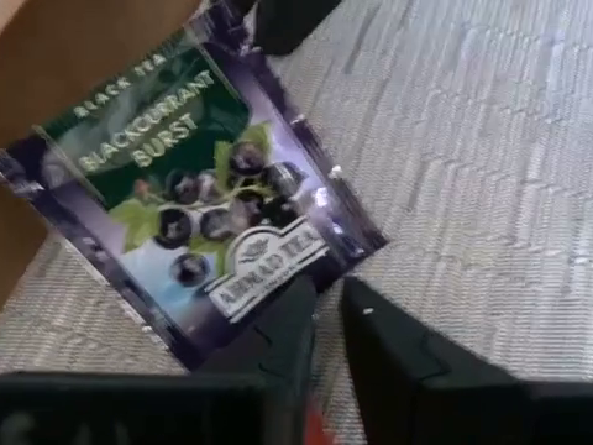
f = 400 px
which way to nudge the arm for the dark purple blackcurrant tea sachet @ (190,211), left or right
left
